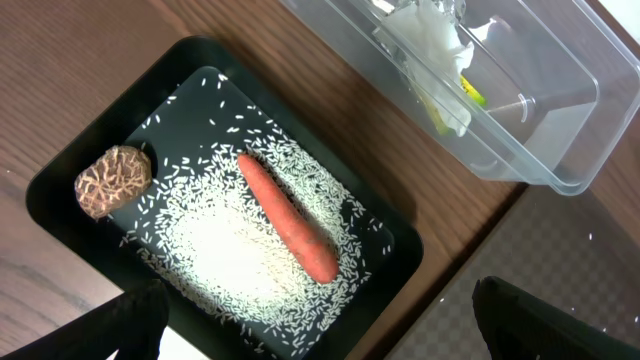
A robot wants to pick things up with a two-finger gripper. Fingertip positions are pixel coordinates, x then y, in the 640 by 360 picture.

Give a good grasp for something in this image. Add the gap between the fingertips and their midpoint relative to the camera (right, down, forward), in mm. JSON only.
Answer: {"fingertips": [[263, 234], [305, 202]], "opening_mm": 48, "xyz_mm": [-33, 34, 295]}

